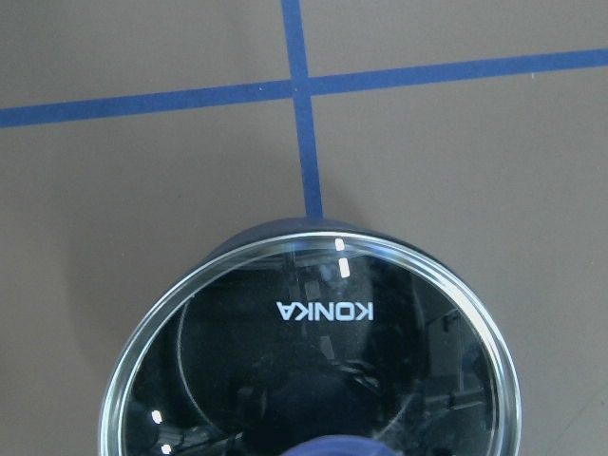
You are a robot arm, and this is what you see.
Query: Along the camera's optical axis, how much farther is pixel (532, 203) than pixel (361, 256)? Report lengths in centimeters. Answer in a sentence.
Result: Pixel (532, 203) sits deeper in the scene than pixel (361, 256), by 5.6 centimetres.
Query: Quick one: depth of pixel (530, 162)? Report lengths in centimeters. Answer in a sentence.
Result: Measured from the camera, pixel (530, 162) is 26.5 centimetres away.
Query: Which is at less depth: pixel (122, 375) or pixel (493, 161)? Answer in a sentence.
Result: Out of pixel (122, 375) and pixel (493, 161), closest to the camera is pixel (122, 375).
